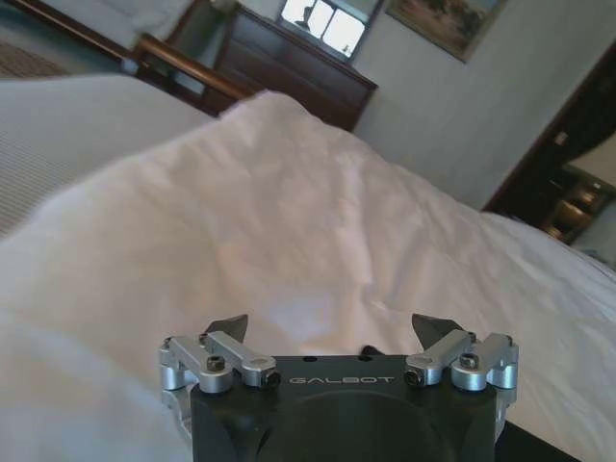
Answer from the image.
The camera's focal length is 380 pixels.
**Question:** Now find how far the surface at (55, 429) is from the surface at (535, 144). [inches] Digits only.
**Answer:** 154.3

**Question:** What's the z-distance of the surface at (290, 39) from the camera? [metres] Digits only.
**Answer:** 2.677

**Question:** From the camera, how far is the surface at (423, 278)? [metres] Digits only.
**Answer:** 0.529

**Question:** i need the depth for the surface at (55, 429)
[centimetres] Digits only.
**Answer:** 13.6

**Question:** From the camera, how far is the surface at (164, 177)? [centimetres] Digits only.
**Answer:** 32.5

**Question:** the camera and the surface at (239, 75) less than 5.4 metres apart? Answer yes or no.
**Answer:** Yes.

